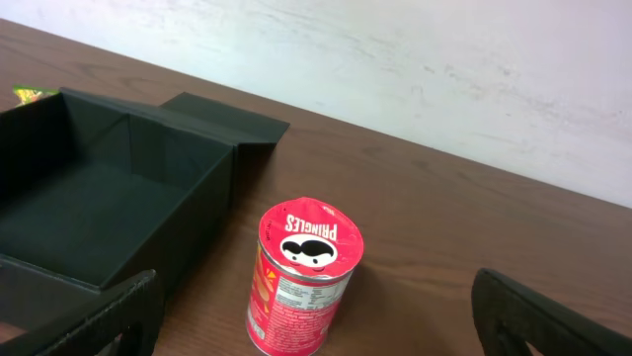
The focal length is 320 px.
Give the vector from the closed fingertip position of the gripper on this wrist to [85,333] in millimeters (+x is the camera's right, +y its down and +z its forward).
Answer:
(-46, -3, -31)

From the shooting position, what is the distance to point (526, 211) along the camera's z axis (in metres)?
0.487

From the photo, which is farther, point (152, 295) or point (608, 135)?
point (608, 135)

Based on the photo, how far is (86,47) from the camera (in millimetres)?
636

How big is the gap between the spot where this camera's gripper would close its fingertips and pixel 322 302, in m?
0.103

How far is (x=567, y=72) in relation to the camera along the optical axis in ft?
1.650

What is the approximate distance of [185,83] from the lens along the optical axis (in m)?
0.597

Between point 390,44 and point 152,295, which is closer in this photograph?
point 152,295

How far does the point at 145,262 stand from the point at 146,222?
0.128m

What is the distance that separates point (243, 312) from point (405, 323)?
0.142 m

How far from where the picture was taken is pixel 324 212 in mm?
211

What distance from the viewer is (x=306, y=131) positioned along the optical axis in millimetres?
546

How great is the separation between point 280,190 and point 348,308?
169mm

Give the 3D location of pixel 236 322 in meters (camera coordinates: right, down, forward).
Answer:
(-0.060, 0.115, 0.251)

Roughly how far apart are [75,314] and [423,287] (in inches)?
12.29

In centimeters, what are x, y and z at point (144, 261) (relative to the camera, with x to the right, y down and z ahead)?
(-10.4, 5.2, 19.7)

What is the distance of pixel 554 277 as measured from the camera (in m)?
0.376

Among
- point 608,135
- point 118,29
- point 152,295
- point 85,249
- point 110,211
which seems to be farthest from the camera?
point 118,29

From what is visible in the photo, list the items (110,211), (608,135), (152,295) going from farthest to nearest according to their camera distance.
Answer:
(608,135) → (110,211) → (152,295)

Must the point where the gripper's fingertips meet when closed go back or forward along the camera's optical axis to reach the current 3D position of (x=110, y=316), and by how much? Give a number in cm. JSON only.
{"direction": "back", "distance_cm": 2.4}

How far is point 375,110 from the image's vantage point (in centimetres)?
60.8

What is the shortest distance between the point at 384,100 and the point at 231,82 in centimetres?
30.8

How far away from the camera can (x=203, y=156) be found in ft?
1.080

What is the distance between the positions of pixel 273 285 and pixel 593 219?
580 mm

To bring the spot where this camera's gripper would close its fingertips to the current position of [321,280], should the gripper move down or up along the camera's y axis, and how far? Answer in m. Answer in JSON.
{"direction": "down", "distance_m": 0.021}

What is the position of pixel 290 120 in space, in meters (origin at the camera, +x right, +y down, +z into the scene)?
(-0.040, -0.100, 0.568)
